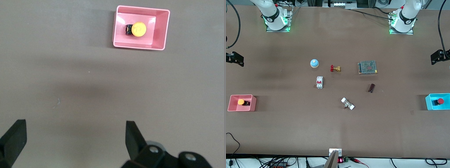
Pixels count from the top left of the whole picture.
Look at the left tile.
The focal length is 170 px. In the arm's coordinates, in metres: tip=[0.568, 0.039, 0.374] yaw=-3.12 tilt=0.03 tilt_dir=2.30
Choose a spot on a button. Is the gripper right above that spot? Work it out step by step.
Button: pixel (138, 29)
Spot straight below the gripper: (81, 65)
Offset right in the image ≈ 0.152 m
Offset up in the image ≈ 0.106 m
Image right, in the arm's axes = (cos(yaw), sin(yaw)) = (cos(-3.12), sin(-3.12)) = (-1.000, -0.022)
Image up, in the arm's axes = (-sin(yaw), cos(yaw)) = (0.022, -1.000)
Move = offset right * image right + offset up * image up = 0.152 * (-1.000, -0.022) + 0.106 * (0.022, -1.000) = (-0.150, -0.109) m
Target = tip + move = (0.568, 0.039) + (-0.150, -0.109) = (0.418, -0.070) m
Distance to move = sqrt((-0.150)^2 + (-0.109)^2) = 0.185 m
Lined up (within 0.02 m)? 0.185 >= 0.02, so no
